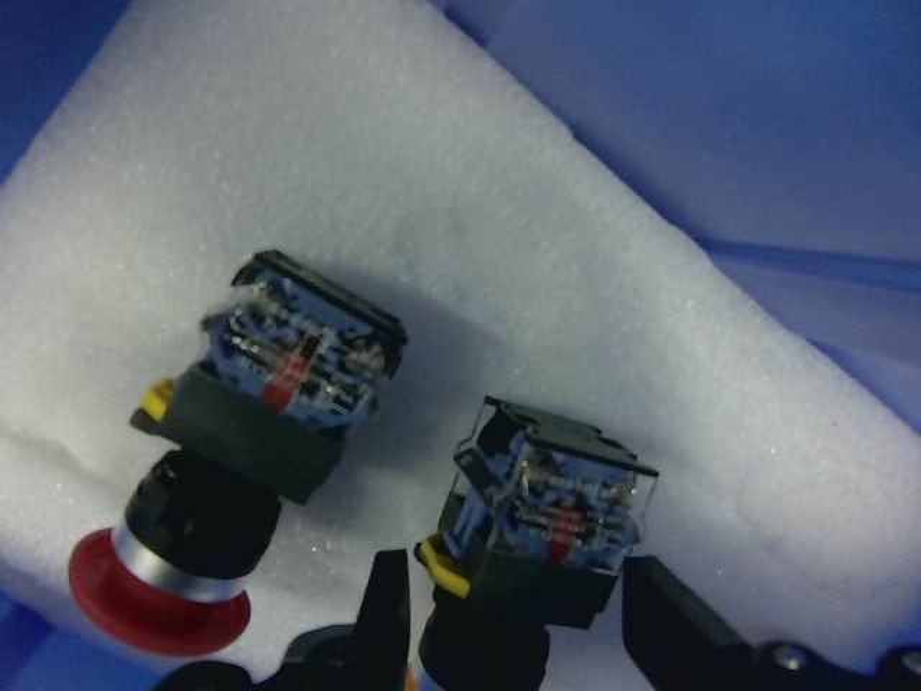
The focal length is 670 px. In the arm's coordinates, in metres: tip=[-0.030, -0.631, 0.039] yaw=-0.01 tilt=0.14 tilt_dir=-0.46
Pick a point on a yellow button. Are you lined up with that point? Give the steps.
Yellow button: pixel (445, 567)
Spot straight below the gripper: (516, 587)
Gap right in the image ~ -0.018 m
Gap up in the image ~ 0.013 m
Image right, in the arm's axes = (cos(yaw), sin(yaw)) = (cos(-0.01), sin(-0.01)) = (1.000, -0.010)
Image up, in the arm's axes = (-sin(yaw), cos(yaw)) = (0.010, 1.000)
Move = gap right * image right + gap up * image up = -0.018 * (1.000, -0.010) + 0.013 * (0.010, 1.000) = (-0.018, 0.013) m
New position = tip + move = (-0.030, -0.631) + (-0.018, 0.013) = (-0.048, -0.618) m
Length of the move = sqrt((-0.018)**2 + 0.013**2) = 0.022 m
Lined up (within 0.02 m)? 0.022 >= 0.02, so no
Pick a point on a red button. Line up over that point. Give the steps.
Red button: pixel (266, 434)
Spot straight below the gripper: (516, 587)
Gap right in the image ~ -0.052 m
Gap up in the image ~ 0.046 m
Image right, in the arm's axes = (cos(yaw), sin(yaw)) = (cos(-0.01), sin(-0.01)) = (1.000, -0.010)
Image up, in the arm's axes = (-sin(yaw), cos(yaw)) = (0.010, 1.000)
Move = gap right * image right + gap up * image up = -0.052 * (1.000, -0.010) + 0.046 * (0.010, 1.000) = (-0.052, 0.047) m
New position = tip + move = (-0.030, -0.631) + (-0.052, 0.047) = (-0.082, -0.584) m
Length of the move = sqrt((-0.052)**2 + 0.047**2) = 0.070 m
Lined up before the move (within 0.02 m)? 0.070 >= 0.02, so no
